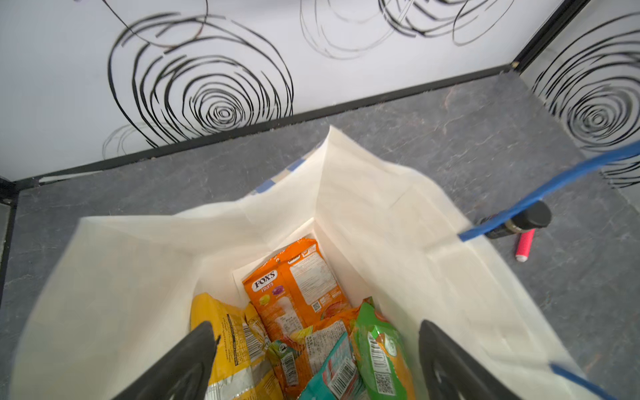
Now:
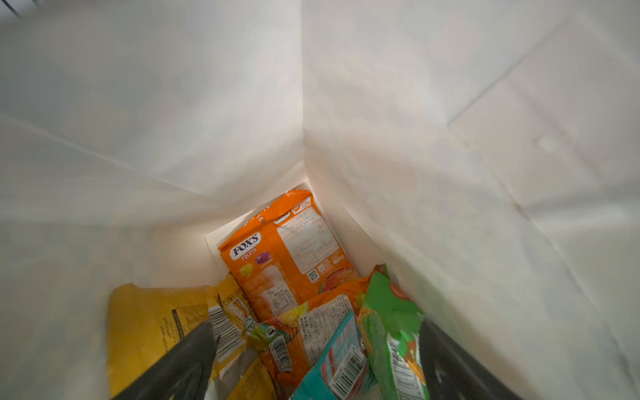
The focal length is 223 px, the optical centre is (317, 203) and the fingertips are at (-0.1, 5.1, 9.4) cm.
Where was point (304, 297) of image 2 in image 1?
[309, 323]
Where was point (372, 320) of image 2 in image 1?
[361, 333]
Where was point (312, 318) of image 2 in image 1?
[315, 338]
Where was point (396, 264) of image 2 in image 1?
[377, 293]
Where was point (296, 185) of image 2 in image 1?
[305, 234]
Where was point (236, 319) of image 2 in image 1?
[258, 335]
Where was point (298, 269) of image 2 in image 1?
[305, 300]
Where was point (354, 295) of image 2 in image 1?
[348, 321]
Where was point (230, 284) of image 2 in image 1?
[252, 310]
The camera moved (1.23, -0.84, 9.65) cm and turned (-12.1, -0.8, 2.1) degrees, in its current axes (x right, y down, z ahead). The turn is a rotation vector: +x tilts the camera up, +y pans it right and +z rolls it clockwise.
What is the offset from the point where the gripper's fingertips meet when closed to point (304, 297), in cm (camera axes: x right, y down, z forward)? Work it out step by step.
Same point in image 1: (309, 323)
Lens distortion: small, but non-square pixels can throw off triangulation
Depth by eye ≈ 25.7 cm
Right of the camera ≈ -1.5 cm
Down from the camera ≈ 10.1 cm
From the fingertips = (right, down, depth) - fingertips = (-1.5, 10.1, 25.7) - (-0.1, 5.1, 9.4) = (-1.4, 5.0, 16.3) cm
Between the fingers? no
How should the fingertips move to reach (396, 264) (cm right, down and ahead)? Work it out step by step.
Same point in image 1: (377, 293)
Lens distortion: small, but non-square pixels can throw off triangulation
Depth by eye ≈ 20.2 cm
Right of the camera ≈ 7.1 cm
Down from the camera ≈ 5.2 cm
From the fingertips = (right, down, depth) - fingertips = (7.1, 5.2, 20.2) - (-0.1, 5.1, 9.4) = (7.2, 0.1, 10.8) cm
Between the fingers? no
